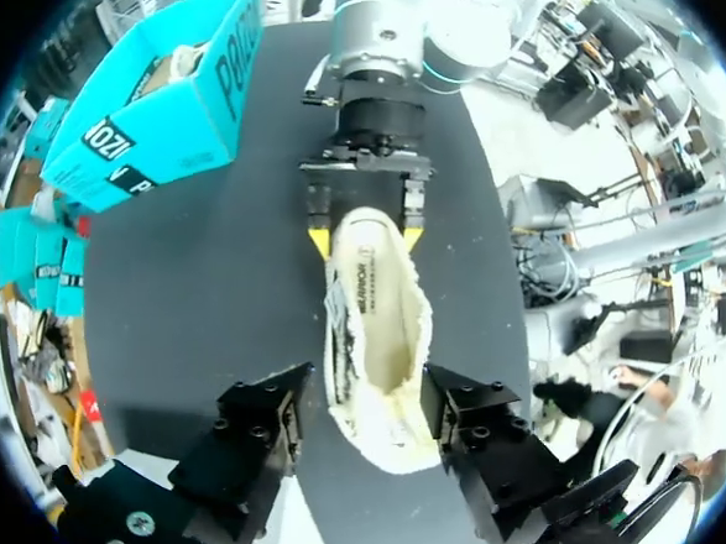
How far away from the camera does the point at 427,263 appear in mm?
310

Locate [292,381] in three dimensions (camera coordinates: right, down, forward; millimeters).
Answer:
(-27, 42, 92)

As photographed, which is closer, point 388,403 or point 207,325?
point 388,403

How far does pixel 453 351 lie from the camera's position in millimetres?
298

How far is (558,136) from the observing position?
1493mm

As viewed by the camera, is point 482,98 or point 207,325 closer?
point 207,325

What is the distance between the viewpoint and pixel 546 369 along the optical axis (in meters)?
1.09

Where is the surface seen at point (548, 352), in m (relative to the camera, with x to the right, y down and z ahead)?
(0.727, 0.317, 0.803)

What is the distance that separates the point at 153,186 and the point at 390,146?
13.03 inches

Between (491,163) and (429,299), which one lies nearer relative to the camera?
(429,299)

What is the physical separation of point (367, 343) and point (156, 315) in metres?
0.27

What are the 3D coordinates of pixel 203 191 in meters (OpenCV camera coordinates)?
(-0.207, -0.105, 0.282)

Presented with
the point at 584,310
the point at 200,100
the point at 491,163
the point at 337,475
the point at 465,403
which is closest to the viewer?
the point at 465,403

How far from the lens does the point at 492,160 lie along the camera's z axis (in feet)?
4.17

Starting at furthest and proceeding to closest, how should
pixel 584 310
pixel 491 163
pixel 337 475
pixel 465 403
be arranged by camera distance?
pixel 491 163, pixel 584 310, pixel 337 475, pixel 465 403

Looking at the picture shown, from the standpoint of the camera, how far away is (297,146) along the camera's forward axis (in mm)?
310

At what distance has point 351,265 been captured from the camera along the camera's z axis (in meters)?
0.27

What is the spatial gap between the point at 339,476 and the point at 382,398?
0.525 ft

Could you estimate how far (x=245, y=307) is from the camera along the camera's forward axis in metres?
0.27

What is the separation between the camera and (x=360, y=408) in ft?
0.64

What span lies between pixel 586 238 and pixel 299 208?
5.725 feet

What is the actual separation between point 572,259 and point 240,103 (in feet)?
3.84

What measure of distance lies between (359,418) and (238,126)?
38.4cm
